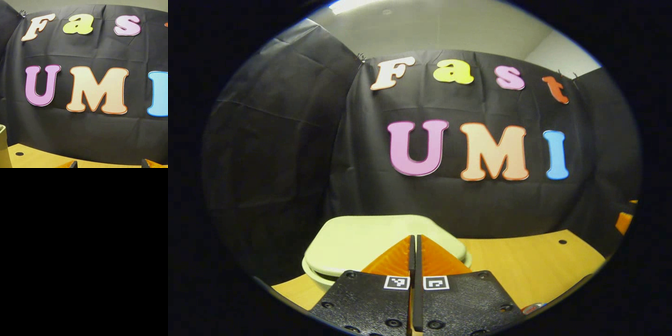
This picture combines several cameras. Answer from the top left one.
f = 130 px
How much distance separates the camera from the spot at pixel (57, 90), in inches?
31.0 in

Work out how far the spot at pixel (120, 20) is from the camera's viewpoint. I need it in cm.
86.1 cm

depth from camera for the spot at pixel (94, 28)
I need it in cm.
87.4 cm

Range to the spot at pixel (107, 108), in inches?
26.9 in

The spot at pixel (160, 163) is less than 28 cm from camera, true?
nope

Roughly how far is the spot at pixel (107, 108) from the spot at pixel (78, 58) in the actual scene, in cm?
38.6 cm

